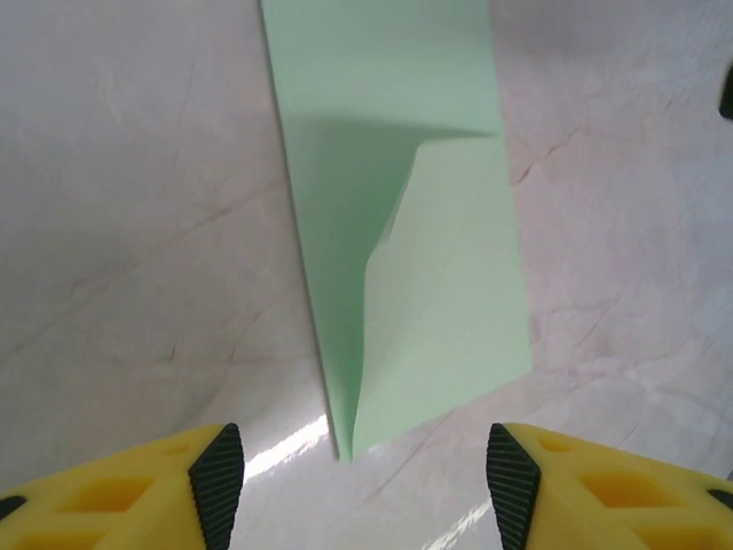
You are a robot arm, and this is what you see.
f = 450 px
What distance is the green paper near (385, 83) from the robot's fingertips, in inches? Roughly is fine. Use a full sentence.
The gap between the jaw tips and the green paper near (385, 83) is about 4 inches.
